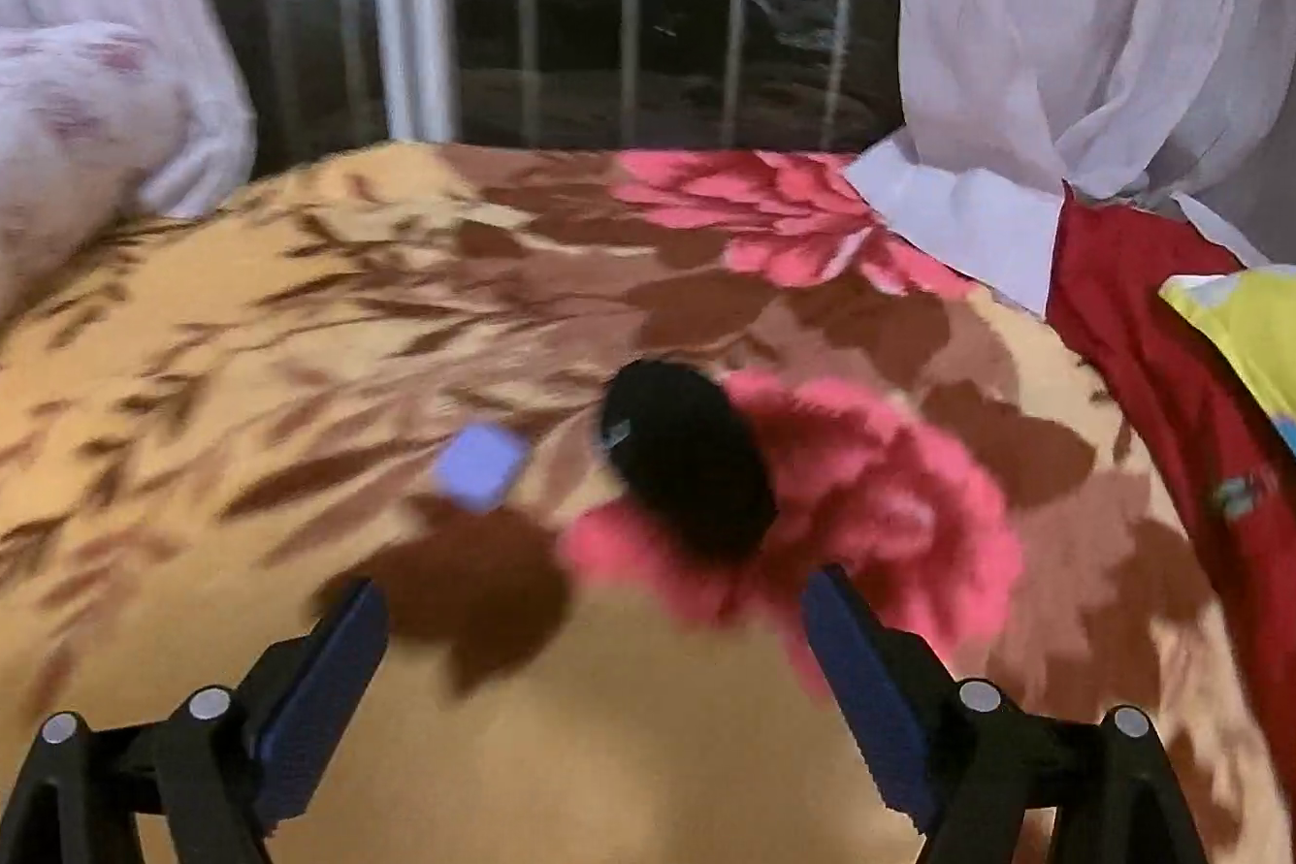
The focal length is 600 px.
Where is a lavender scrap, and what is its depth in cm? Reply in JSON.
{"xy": [482, 468], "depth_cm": 24.6}
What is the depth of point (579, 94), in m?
0.586
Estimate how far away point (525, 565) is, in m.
0.231
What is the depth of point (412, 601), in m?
0.220
